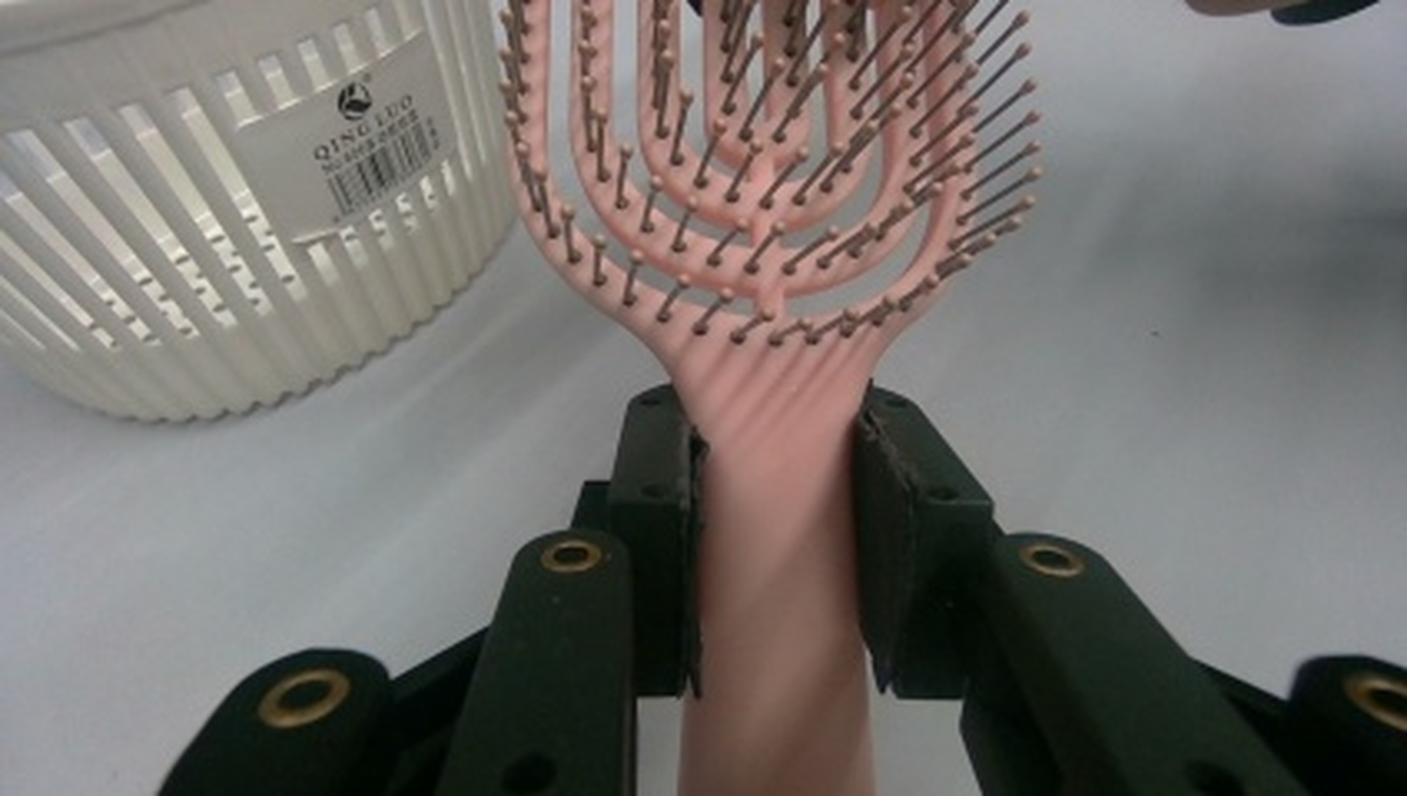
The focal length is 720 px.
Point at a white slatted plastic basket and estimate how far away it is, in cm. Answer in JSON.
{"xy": [187, 306], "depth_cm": 15.3}
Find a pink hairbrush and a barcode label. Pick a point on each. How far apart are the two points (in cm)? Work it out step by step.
Pink hairbrush: at (847, 170), depth ~ 9.3 cm
Barcode label: at (396, 157), depth ~ 16.5 cm
Offset in the image plane ~ 9.3 cm
Depth offset = 16.5 - 9.3 = 7.2 cm
Straight-line distance = sqrt(offset in the image plane**2 + depth offset**2) = sqrt(9.3**2 + 7.2**2) = 11.8 cm
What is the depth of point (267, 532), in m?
0.167
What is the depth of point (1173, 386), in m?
0.196
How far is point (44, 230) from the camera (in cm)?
13.2
